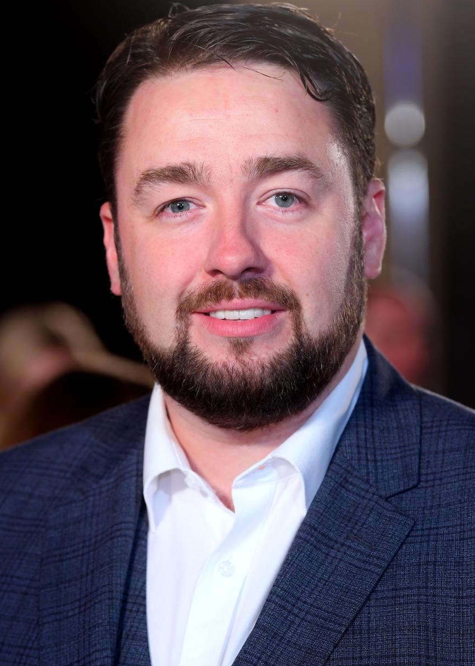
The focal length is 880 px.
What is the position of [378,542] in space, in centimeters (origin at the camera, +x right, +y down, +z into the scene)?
(26, 39, 163)

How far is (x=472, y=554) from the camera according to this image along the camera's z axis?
61.9 inches

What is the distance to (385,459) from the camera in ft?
5.72

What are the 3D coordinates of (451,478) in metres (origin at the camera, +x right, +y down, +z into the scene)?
(0.41, 0.28, 1.68)

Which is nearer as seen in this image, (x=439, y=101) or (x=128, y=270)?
(x=128, y=270)

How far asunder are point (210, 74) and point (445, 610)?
3.61 ft

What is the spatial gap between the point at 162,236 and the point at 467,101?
4347mm

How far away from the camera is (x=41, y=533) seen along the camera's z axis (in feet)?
6.30

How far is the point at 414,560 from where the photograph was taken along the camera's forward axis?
5.24 feet

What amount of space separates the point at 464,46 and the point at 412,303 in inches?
85.5

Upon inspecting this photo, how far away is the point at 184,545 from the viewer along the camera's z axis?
1.80 meters

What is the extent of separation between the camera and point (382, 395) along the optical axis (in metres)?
1.85

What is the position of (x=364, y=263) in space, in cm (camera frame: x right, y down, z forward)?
(27, -15, 190)

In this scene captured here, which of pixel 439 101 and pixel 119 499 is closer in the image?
pixel 119 499

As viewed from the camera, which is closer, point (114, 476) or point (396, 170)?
point (114, 476)

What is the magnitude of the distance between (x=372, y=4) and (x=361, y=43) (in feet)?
0.93

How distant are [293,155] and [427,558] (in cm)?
80

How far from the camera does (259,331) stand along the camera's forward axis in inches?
67.0

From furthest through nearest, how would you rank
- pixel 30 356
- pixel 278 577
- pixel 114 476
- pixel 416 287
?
1. pixel 416 287
2. pixel 30 356
3. pixel 114 476
4. pixel 278 577

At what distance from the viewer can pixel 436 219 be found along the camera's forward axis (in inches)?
221

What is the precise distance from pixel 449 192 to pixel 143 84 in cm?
408

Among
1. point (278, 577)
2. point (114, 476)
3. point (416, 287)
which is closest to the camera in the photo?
point (278, 577)

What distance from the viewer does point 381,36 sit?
5.30 metres
